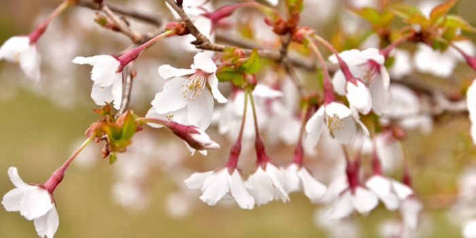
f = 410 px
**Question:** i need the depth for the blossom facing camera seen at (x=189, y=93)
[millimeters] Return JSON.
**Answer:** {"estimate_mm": 137}

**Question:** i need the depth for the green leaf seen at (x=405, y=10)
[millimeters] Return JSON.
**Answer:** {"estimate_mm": 167}

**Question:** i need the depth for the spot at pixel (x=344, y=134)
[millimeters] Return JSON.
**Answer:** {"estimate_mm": 153}

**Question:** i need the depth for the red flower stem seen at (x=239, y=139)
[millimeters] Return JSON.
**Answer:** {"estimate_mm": 148}

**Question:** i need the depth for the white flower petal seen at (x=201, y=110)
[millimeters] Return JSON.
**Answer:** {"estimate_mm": 135}

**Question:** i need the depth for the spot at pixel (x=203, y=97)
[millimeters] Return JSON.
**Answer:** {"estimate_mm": 136}

